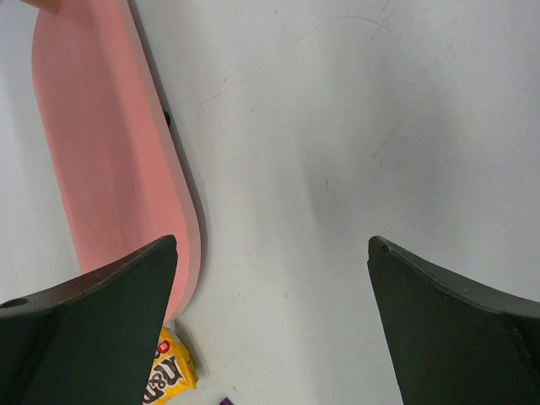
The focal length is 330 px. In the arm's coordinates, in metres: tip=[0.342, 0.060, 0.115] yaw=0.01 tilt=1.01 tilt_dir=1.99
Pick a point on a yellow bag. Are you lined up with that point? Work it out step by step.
Yellow bag: pixel (173, 375)
Going straight down, the gripper lands at: (346, 229)
Offset right in the picture ≈ -0.165 m
Offset up in the picture ≈ -0.142 m
Picture right, in the arm's axes = (cos(yaw), sin(yaw)) = (cos(0.01), sin(0.01)) = (1.000, 0.010)
Picture up, in the arm's axes = (-sin(yaw), cos(yaw)) = (-0.010, 1.000)
Move = offset right × picture right + offset up × picture up = -0.165 × (1.000, 0.010) + (-0.142) × (-0.010, 1.000) = (-0.164, -0.144) m
Target = tip + move = (0.342, 0.060) + (-0.164, -0.144) = (0.178, -0.084) m
Length of the move = √((-0.164)² + (-0.144)²) = 0.218 m
Lined up (within 0.02 m)? 0.218 ≥ 0.02, so no
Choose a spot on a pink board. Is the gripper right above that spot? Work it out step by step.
Pink board: pixel (126, 198)
Going straight down, the gripper lands at: (346, 229)
Offset right in the picture ≈ -0.207 m
Offset up in the picture ≈ 0.025 m
Picture right, in the arm's axes = (cos(yaw), sin(yaw)) = (cos(0.01), sin(0.01)) = (1.000, 0.010)
Picture up, in the arm's axes = (-sin(yaw), cos(yaw)) = (-0.010, 1.000)
Move = offset right × picture right + offset up × picture up = -0.207 × (1.000, 0.010) + 0.025 × (-0.010, 1.000) = (-0.207, 0.023) m
Target = tip + move = (0.342, 0.060) + (-0.207, 0.023) = (0.135, 0.083) m
Length of the move = √((-0.207)² + 0.023²) = 0.208 m
Lined up (within 0.02 m)? 0.208 ≥ 0.02, so no
